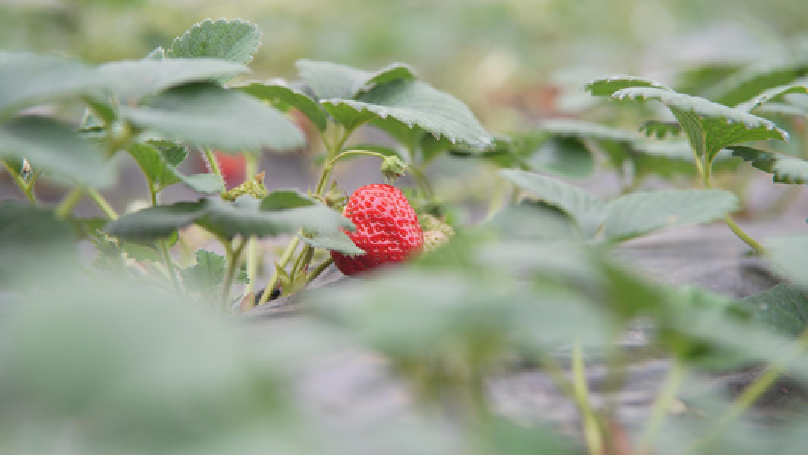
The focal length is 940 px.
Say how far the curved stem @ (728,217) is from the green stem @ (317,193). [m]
Around 0.165 meters, point to point.

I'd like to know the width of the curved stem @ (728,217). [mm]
About 3 millimeters.

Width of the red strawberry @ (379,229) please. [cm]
Around 3.4 centimeters, I'd say.

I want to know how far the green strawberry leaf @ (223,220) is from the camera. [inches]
It's about 11.9 inches away.

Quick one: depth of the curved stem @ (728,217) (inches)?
Estimated at 14.3 inches.

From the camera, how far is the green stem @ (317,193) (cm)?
Depth: 39.1 centimeters.

